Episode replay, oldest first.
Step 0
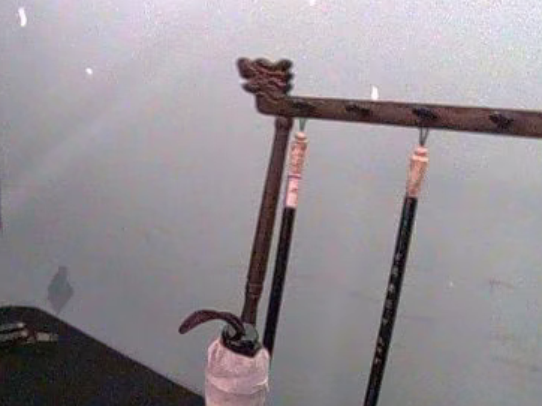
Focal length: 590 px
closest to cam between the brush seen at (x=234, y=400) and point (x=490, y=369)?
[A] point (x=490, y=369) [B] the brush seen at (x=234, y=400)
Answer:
[B]
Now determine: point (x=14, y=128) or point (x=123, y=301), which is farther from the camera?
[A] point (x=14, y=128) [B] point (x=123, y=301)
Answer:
[A]
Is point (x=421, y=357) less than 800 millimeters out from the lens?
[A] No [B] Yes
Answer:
[B]
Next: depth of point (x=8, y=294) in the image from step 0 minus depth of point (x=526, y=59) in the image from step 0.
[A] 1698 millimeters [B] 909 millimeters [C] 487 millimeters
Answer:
[C]
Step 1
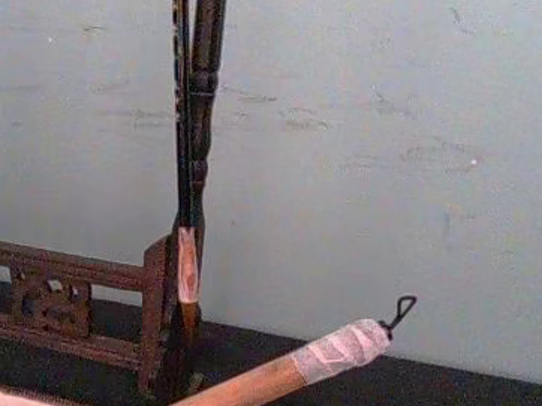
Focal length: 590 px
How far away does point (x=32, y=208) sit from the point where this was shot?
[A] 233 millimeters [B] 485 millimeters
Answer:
[B]
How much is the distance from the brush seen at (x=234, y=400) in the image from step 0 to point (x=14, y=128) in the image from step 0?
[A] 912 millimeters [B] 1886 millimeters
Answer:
[A]
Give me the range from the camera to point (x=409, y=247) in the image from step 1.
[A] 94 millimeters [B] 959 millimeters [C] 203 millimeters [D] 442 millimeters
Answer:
[D]
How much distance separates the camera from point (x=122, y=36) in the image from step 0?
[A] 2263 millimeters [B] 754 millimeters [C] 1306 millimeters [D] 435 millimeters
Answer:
[B]
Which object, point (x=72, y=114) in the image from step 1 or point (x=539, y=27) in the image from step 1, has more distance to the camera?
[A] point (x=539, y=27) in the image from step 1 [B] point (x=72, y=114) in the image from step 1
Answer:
[B]
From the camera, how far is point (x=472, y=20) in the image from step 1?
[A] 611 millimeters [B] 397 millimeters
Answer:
[B]
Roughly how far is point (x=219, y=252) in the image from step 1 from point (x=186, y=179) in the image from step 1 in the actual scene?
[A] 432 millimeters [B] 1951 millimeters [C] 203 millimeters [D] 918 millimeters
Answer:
[C]
